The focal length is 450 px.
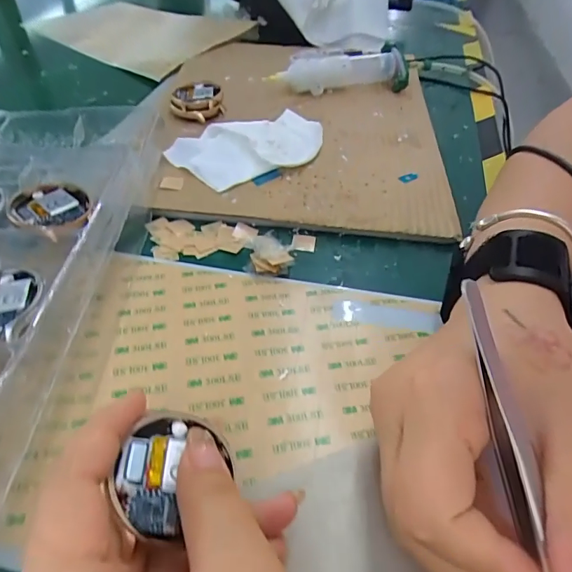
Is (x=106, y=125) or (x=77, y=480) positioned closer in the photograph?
(x=77, y=480)

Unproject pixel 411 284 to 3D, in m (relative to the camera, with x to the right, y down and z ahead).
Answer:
(0.078, -0.001, 0.279)

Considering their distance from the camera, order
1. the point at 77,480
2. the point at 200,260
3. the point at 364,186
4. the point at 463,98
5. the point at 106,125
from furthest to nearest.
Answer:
the point at 463,98 > the point at 106,125 > the point at 364,186 > the point at 200,260 > the point at 77,480

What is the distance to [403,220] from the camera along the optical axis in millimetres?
306

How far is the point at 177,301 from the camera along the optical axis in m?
0.260

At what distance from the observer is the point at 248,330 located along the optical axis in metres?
0.246

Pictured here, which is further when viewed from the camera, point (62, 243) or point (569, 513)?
point (62, 243)

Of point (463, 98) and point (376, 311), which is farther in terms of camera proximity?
point (463, 98)

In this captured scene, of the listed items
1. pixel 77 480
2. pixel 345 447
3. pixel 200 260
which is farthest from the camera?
pixel 200 260

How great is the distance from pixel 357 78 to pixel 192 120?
0.586 feet

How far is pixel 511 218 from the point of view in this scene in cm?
23.8

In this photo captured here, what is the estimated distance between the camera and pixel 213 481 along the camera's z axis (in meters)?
0.142

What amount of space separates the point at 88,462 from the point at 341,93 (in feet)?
1.362

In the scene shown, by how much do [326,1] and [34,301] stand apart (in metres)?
0.460

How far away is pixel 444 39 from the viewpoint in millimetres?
621

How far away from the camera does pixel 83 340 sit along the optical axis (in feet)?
0.783

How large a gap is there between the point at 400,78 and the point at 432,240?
221 millimetres

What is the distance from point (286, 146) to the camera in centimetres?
34.9

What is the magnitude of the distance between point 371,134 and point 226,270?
19.9 cm

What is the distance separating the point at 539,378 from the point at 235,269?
0.587 feet

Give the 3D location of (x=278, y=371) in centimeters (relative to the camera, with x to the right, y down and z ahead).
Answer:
(-0.4, 4.3, 22.9)

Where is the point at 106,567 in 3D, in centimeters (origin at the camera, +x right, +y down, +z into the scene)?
(-4.6, 7.2, 11.5)

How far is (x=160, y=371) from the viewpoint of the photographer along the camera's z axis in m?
0.227
